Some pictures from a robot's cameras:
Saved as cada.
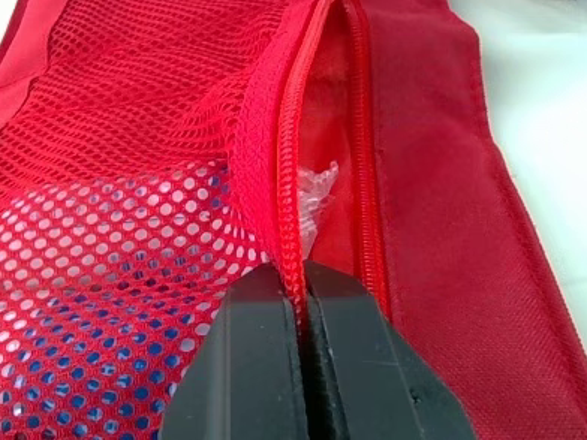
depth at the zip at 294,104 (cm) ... 11
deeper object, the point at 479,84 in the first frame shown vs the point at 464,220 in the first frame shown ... point at 479,84 in the first frame shown
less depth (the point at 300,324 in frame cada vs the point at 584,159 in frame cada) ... point at 300,324 in frame cada
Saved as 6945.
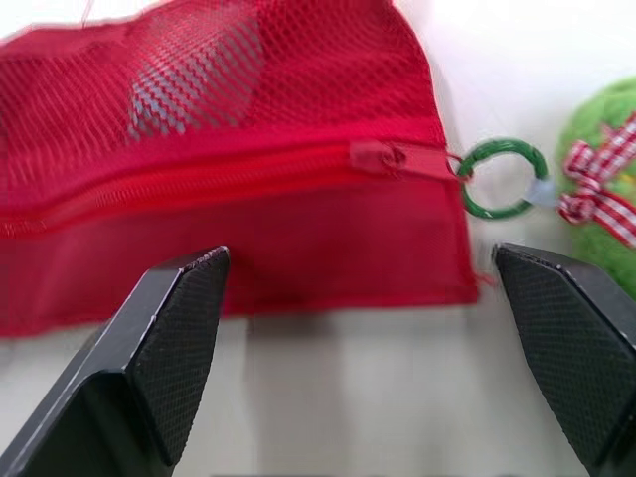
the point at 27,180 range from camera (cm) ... 13
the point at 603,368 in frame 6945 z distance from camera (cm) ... 6
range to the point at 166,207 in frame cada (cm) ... 13
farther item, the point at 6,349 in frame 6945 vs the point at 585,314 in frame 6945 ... point at 6,349 in frame 6945
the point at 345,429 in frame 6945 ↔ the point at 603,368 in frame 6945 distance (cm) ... 6
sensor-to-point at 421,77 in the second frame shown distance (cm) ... 12
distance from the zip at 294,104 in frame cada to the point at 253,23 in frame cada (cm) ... 8
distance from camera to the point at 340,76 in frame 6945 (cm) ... 12
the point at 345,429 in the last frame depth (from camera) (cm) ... 9
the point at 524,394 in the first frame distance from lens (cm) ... 11
